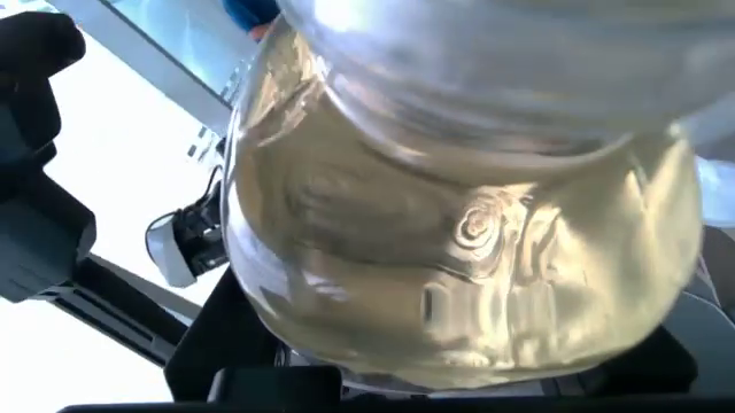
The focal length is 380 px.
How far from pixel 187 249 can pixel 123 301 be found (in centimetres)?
42.0

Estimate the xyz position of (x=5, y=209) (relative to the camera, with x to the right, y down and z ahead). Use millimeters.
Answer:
(-241, 5, 247)

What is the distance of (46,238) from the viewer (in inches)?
10.45

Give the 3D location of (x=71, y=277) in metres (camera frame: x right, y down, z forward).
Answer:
(-0.232, 0.059, 0.291)

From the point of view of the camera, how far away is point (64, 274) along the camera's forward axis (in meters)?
0.28

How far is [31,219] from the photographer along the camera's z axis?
0.26 metres

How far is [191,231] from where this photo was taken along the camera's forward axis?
716 mm

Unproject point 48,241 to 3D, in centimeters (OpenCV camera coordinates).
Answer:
(-22.9, 2.8, 26.6)

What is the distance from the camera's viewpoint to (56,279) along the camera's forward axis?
28.2 cm

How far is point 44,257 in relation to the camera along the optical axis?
270 millimetres

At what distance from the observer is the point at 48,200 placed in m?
0.26

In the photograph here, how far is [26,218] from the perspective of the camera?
0.26 meters

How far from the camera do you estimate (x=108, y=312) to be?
1.047 feet
